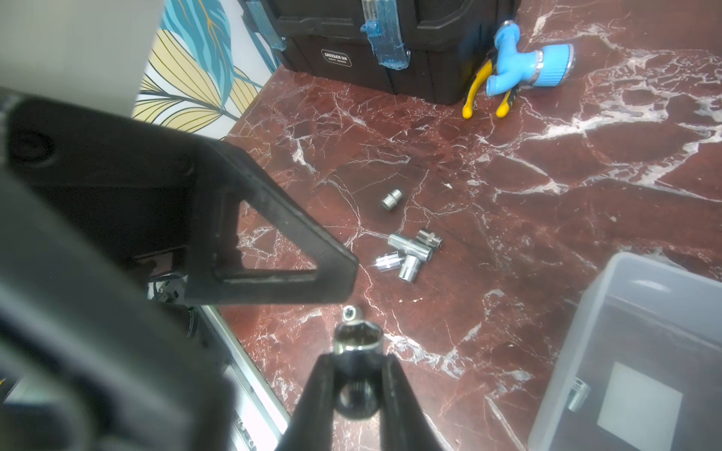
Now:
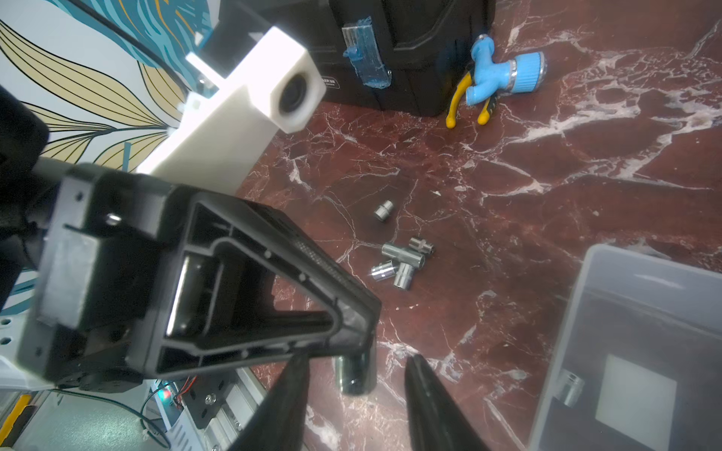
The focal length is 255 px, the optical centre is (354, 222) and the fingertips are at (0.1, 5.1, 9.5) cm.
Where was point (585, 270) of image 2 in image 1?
[607, 278]
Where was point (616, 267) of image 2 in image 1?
[637, 276]
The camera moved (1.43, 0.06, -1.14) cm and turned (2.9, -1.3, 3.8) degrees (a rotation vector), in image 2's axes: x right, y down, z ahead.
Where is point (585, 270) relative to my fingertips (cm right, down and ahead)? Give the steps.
Same point in image 1: (607, 278)
Lens distortion: small
Corrected for the turn = (607, 278) rotated by (-2.9, 1.3, -3.8) degrees = (625, 275)
Shift in x = 625 − 585 = 40 px
Pixels from centre = 625 − 354 = 271 px
Depth = (focal length × move right − pixels from centre × move ahead) ÷ shift = (255 × 1.43 − 271 × (-1.14)) ÷ 40 = (364.65 − (-308.94)) ÷ 40 = 673.59 ÷ 40 = 16.8 cm
Right of the camera ≈ 15.3 cm
Down from the camera ≈ 3.0 cm
From the fingertips = (right, down, depth) − fingertips = (15.3, 3.0, 16.8) − (0.1, 5.1, 9.5) = (15.2, -2.1, 7.3) cm
Between the fingers? no
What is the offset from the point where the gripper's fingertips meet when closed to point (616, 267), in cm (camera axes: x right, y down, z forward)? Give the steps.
Same point in image 1: (637, 276)
Lens distortion: small
Corrected for the turn = (637, 276) rotated by (-2.9, 1.3, -3.8) degrees = (657, 271)
Shift in x = 657 − 616 = 41 px
Pixels from centre = 657 − 354 = 303 px
Depth = (focal length × move right − pixels from centre × move ahead) ÷ shift = (255 × 1.43 − 303 × (-1.14)) ÷ 41 = (364.65 − (-345.42)) ÷ 41 = 710.07 ÷ 41 = 17.3 cm
Right of the camera ≈ 17.9 cm
Down from the camera ≈ 2.9 cm
From the fingertips = (right, down, depth) − fingertips = (17.9, 2.9, 17.3) − (0.1, 5.1, 9.5) = (17.8, -2.2, 7.8) cm
Between the fingers? no
